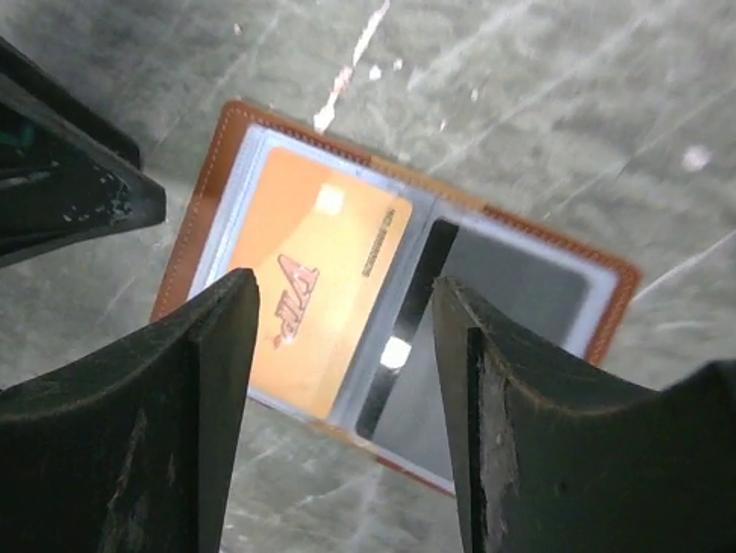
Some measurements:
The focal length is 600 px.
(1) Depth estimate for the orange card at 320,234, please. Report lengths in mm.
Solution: About 220 mm from the camera.
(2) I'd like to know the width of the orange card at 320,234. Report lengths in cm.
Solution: It's about 5.6 cm across.
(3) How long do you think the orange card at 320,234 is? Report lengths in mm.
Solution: It measures roughly 90 mm.
